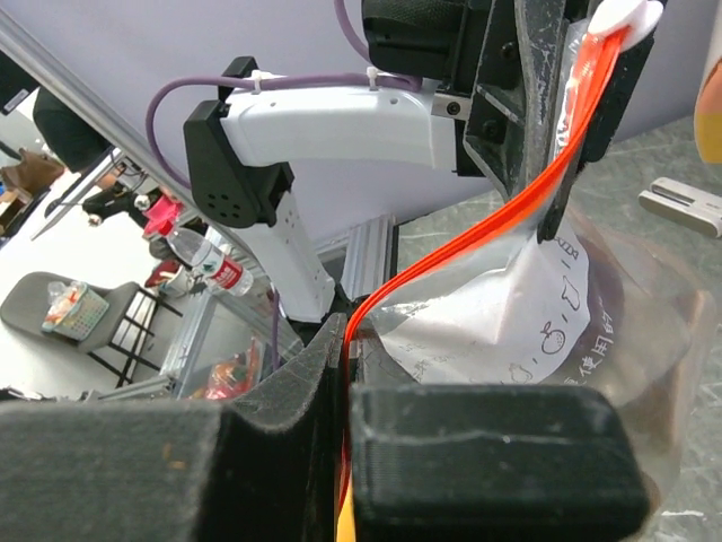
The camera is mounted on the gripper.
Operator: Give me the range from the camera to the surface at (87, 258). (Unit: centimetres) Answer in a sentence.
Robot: The surface at (87, 258) lies at roughly 276.0 centimeters from the camera.
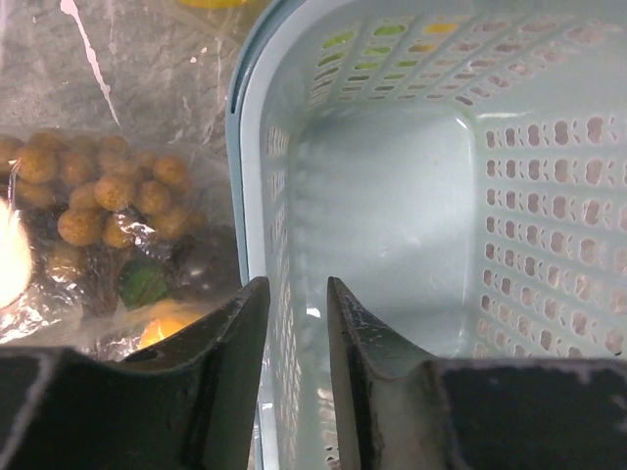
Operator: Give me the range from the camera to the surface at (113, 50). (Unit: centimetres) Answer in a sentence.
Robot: The surface at (113, 50) lies at roughly 27.9 centimeters from the camera.
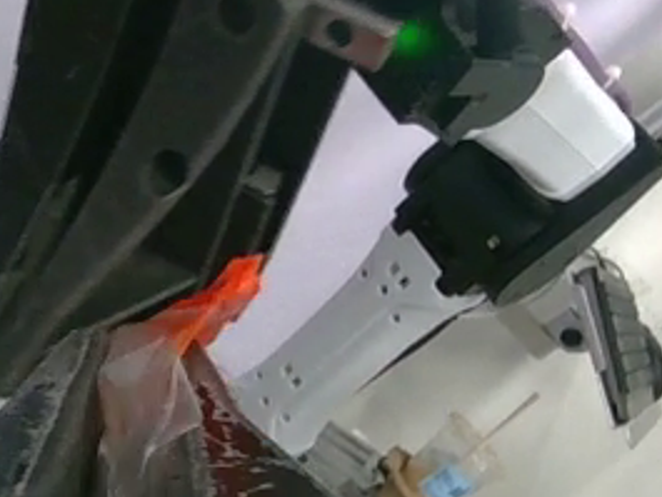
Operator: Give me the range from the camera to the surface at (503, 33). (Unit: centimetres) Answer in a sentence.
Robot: The surface at (503, 33) lies at roughly 32.1 centimeters from the camera.
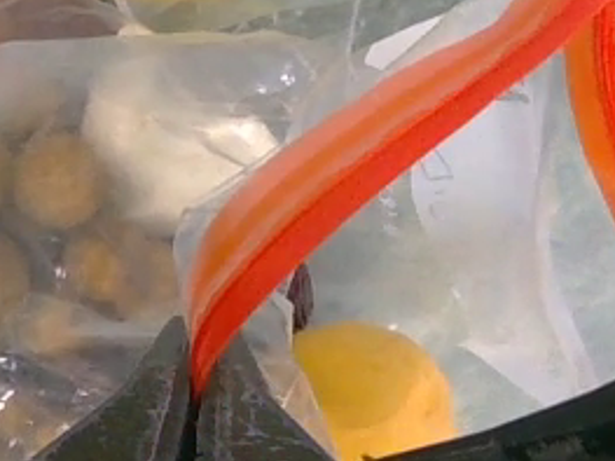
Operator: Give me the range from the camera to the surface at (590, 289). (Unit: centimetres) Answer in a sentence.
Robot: The surface at (590, 289) lies at roughly 42.3 centimeters from the camera.
